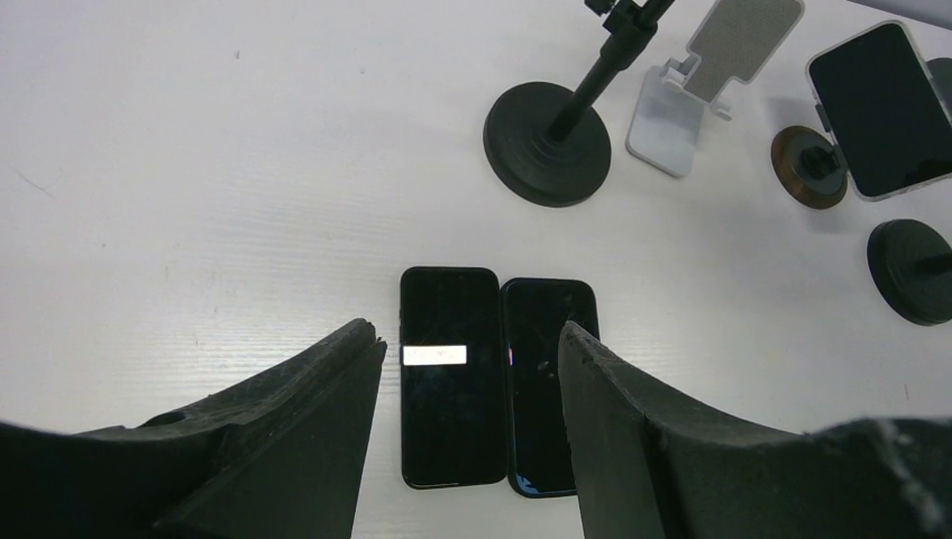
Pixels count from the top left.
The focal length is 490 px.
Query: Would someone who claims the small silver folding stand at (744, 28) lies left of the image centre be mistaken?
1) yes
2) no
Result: 1)
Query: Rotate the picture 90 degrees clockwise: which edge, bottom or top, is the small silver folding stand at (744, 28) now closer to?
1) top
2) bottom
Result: 2)
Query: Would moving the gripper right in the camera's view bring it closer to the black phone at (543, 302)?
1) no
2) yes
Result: 2)
